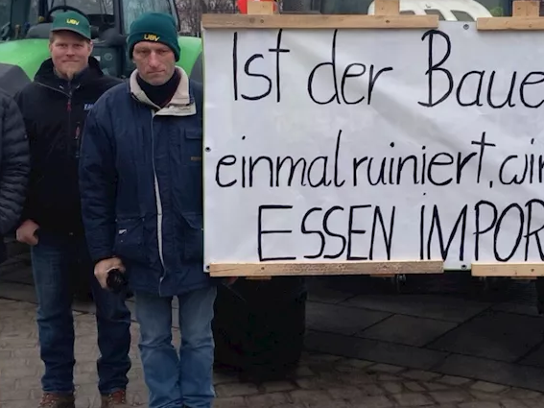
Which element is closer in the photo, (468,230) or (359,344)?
(468,230)

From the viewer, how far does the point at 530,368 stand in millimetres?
4997

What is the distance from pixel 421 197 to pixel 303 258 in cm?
57

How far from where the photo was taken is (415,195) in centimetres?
399

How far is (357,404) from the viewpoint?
4598 mm

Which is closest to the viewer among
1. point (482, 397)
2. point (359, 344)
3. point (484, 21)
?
point (484, 21)

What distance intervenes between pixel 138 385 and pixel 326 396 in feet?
3.18

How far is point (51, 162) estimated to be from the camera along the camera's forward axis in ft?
14.1

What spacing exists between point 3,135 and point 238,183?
101 centimetres

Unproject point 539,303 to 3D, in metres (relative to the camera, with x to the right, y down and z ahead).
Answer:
(1.53, 0.57, 5.29)

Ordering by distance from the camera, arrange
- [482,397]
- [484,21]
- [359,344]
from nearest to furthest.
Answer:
[484,21]
[482,397]
[359,344]

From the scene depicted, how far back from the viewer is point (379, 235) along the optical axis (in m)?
4.02

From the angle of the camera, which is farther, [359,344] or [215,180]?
[359,344]

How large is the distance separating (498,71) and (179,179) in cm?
140

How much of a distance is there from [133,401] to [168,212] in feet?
4.02

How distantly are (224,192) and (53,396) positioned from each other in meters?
1.34

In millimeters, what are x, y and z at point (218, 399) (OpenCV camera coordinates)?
(-255, 956, 4731)

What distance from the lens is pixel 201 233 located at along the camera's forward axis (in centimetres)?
401

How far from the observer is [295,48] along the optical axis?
392 cm

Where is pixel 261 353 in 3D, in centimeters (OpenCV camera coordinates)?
(-5, 76, 491)

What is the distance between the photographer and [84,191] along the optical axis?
4.02 metres

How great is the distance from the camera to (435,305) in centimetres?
632
